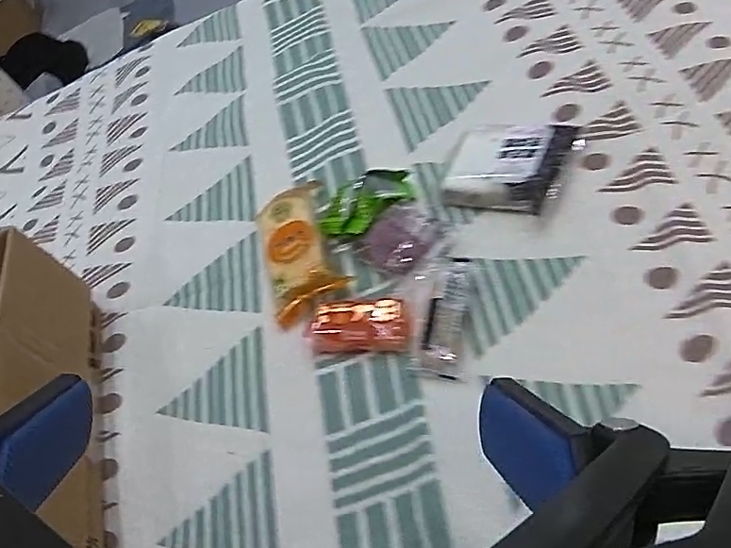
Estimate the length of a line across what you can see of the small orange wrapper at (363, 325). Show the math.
True size ≈ 5.5 cm
Endpoints: (309, 327), (412, 324)
Apparent size = √((412 − 309)² + (327 − 324)²) = 103 px
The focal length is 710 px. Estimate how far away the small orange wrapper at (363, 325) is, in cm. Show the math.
Distance = focal length × true size ÷ apparent size = 710 × 5.5 ÷ 103 = 37.9 cm
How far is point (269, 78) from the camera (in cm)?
59.7
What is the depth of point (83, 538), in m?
0.324
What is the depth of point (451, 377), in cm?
33.4
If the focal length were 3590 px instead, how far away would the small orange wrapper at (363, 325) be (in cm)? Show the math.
Distance = focal length × true size ÷ apparent size = 3590 × 5.5 ÷ 103 = 191.7 cm
